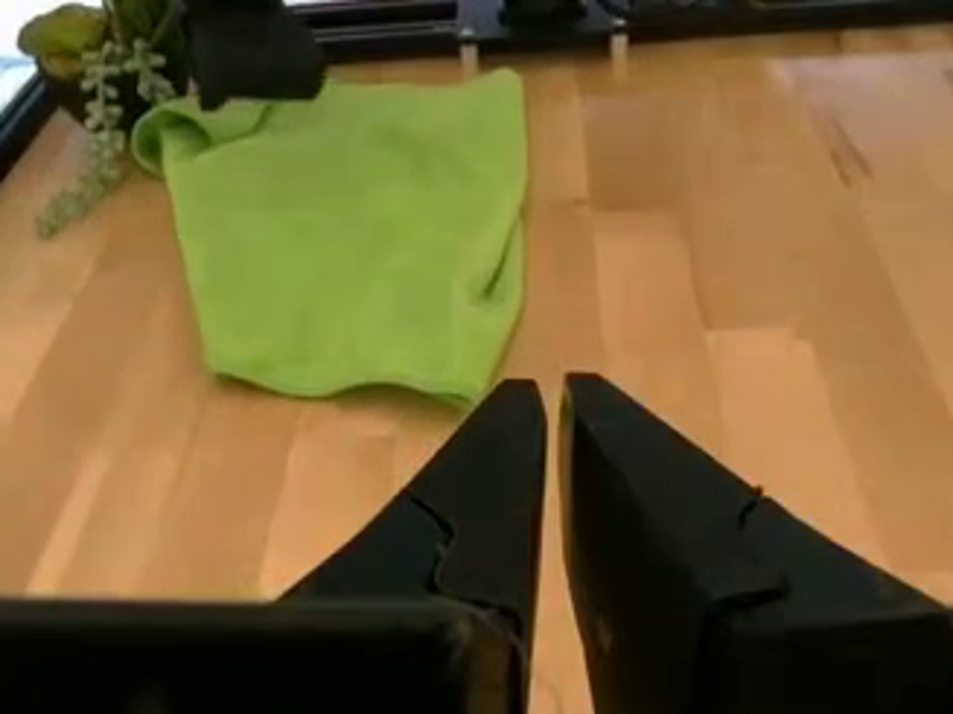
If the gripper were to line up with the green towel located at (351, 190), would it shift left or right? Left, that's it.
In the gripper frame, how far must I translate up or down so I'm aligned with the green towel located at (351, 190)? Move 91 millimetres down.
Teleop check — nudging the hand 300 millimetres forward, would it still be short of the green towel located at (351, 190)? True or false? True
